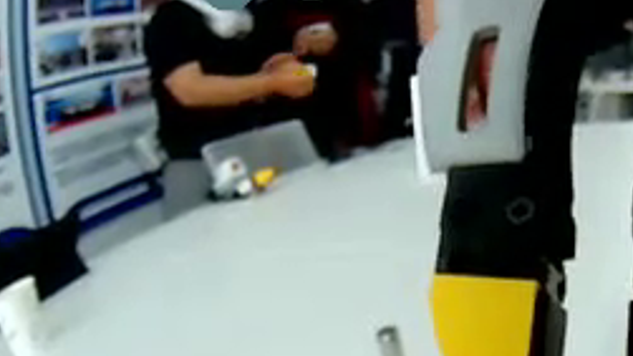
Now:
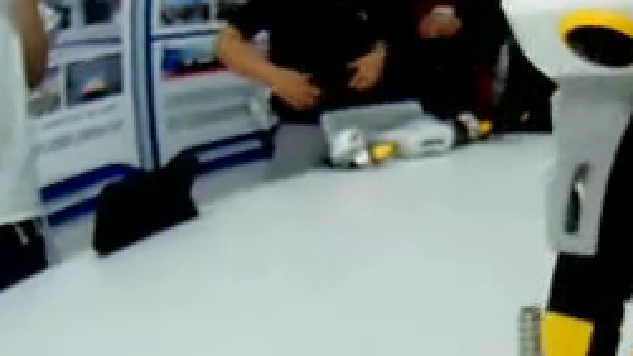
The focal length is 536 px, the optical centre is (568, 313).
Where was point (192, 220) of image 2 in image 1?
[82, 278]
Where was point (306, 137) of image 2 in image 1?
[190, 172]
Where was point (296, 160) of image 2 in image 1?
[182, 197]
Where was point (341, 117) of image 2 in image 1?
[222, 147]
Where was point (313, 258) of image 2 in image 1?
[193, 302]
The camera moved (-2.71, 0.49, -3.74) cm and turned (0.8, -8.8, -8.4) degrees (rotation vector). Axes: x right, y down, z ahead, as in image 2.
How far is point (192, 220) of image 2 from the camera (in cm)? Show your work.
Same point in image 1: (82, 278)
Lens distortion: too large to triangulate
Depth ≈ 79.9 cm
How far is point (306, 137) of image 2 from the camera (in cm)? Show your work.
Same point in image 1: (190, 172)
Lens distortion: too large to triangulate
Depth ≈ 135.1 cm
